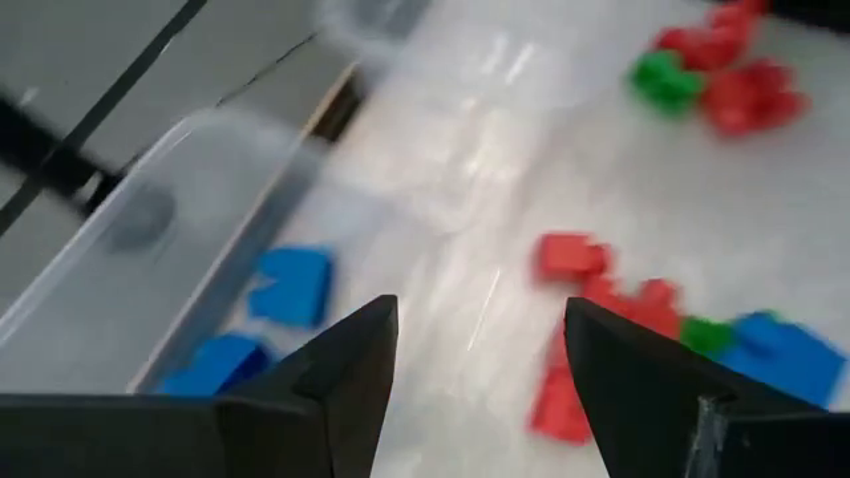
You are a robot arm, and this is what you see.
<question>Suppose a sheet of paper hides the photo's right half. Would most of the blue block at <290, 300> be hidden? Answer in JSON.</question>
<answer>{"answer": "no"}</answer>
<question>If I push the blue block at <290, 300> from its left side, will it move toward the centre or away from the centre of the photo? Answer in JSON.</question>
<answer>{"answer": "toward the centre"}</answer>
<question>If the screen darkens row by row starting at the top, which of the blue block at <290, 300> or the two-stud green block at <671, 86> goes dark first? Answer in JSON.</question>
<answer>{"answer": "the two-stud green block"}</answer>
